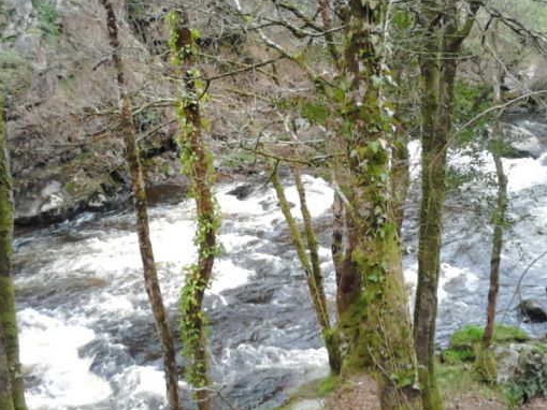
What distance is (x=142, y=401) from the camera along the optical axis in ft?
30.4

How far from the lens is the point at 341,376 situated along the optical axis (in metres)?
8.34

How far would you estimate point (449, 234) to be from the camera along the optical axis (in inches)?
563

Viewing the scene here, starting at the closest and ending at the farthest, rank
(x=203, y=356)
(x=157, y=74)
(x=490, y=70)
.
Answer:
(x=157, y=74), (x=203, y=356), (x=490, y=70)

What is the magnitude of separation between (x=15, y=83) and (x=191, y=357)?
1293 cm

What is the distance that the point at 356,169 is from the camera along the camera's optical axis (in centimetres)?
352

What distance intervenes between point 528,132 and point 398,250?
63.9 feet

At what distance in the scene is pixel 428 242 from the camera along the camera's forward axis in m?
5.09

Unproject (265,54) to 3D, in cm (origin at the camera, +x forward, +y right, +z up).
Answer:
(957, -14, 282)

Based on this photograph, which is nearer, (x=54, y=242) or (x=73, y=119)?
(x=73, y=119)

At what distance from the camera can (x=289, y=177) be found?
18.9 meters

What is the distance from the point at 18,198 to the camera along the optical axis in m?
18.2

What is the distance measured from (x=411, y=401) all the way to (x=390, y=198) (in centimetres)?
144

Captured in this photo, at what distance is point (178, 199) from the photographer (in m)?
19.2

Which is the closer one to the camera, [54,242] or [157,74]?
[157,74]

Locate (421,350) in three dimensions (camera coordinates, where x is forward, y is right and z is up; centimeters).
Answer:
(534, 154, -151)

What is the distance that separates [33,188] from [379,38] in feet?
57.7

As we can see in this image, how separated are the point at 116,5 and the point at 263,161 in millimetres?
2948

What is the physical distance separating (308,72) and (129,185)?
54.7ft

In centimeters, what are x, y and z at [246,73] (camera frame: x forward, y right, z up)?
(983, -51, 252)

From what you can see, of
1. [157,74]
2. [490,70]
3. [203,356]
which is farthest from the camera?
[490,70]

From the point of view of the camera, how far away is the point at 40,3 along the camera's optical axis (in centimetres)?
2085

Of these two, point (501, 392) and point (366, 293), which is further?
point (501, 392)
